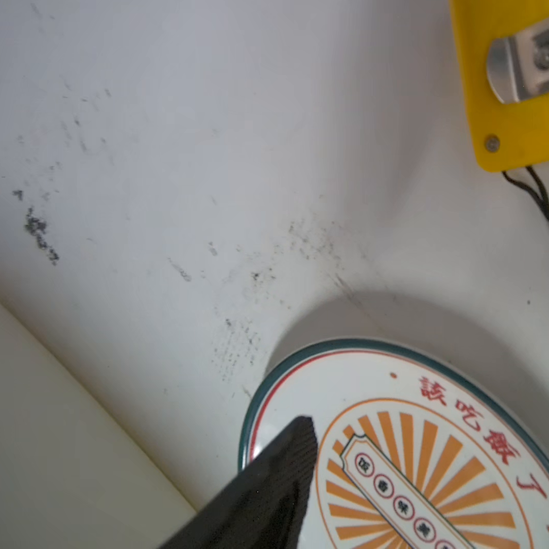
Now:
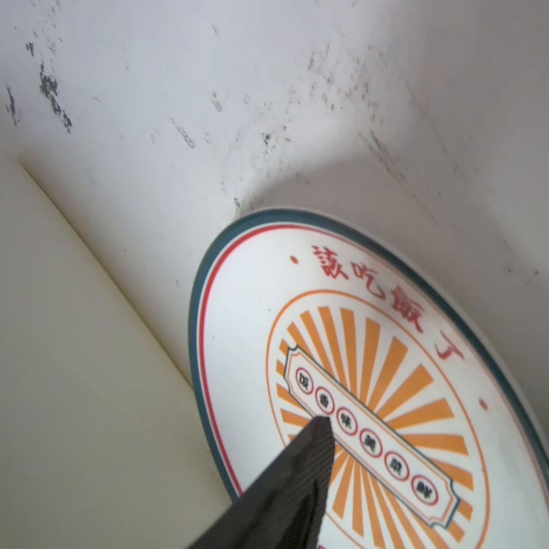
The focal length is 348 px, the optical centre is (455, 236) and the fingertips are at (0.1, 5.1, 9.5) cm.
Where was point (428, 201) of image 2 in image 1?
[378, 319]
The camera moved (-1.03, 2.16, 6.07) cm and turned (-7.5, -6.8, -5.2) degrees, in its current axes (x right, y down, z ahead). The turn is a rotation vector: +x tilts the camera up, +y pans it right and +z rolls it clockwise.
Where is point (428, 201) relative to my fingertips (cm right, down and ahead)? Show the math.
In image 1: (378, 319)
Lens distortion: small, but non-square pixels can throw off triangulation
Depth by eye ≈ 10.7 cm
Right of the camera = (x - centre x) · depth / focal length = (428 - 455) · 10.7 / 348 = -0.8 cm
Down from the camera = (y - centre y) · depth / focal length = (201 - 236) · 10.7 / 348 = -1.1 cm
From the fingertips = (right, down, depth) - fingertips = (-0.8, -1.1, 10.7) - (0.1, 5.1, 9.5) = (-0.9, -6.2, 1.2) cm
Would closing now pinch that exact spot? no
